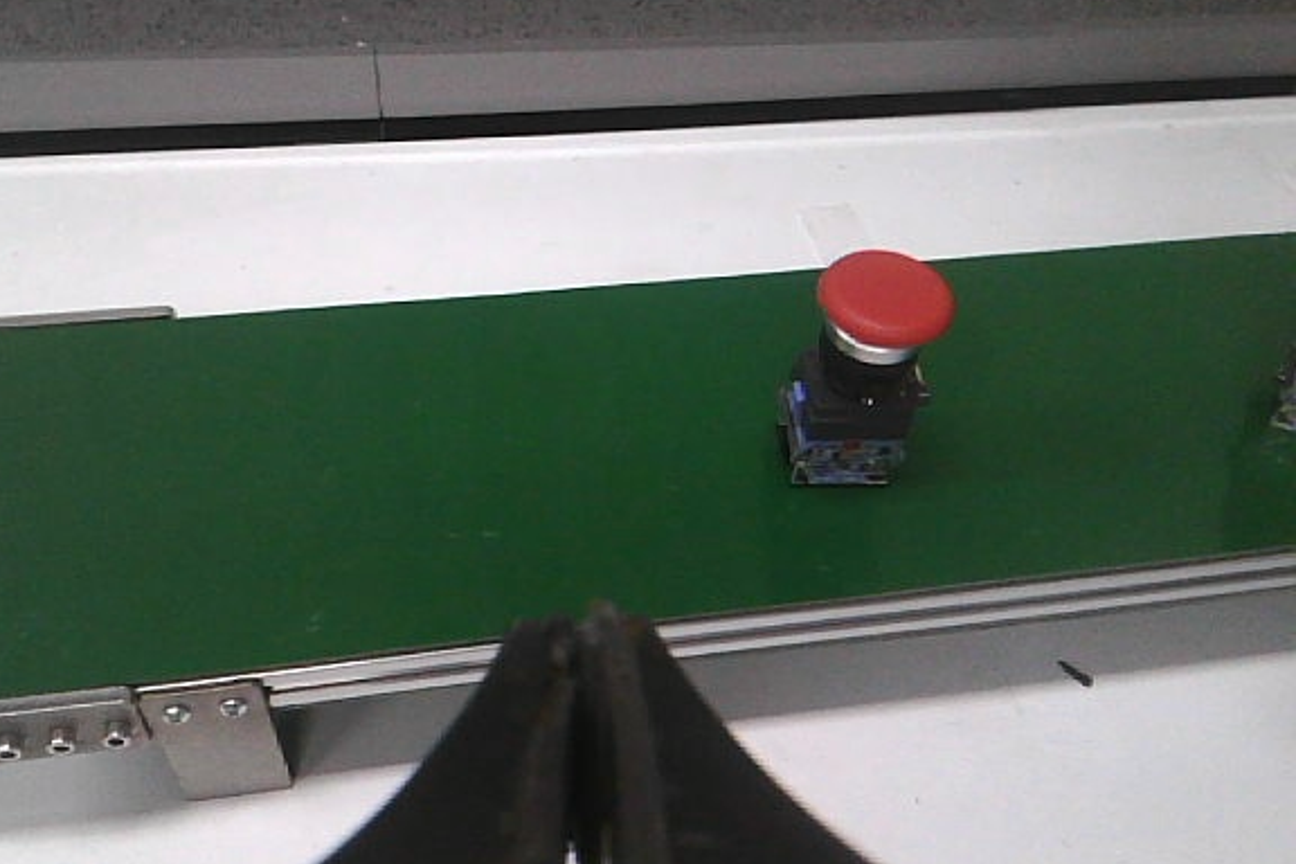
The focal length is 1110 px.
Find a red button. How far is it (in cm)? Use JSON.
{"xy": [887, 298], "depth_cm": 32.6}
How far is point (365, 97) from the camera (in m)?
0.583
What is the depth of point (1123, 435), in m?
0.386
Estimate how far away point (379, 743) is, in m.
0.378
